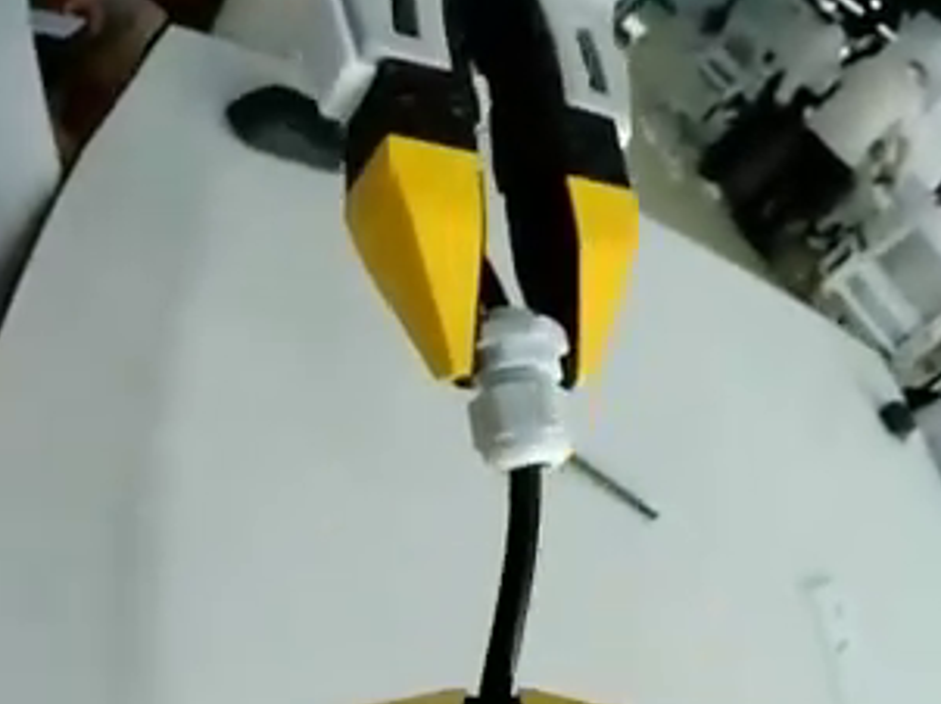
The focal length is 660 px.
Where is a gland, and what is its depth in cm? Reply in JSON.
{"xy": [512, 381], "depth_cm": 12.3}
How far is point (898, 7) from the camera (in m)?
3.551
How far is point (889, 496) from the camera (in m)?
0.692
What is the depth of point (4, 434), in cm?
22.4
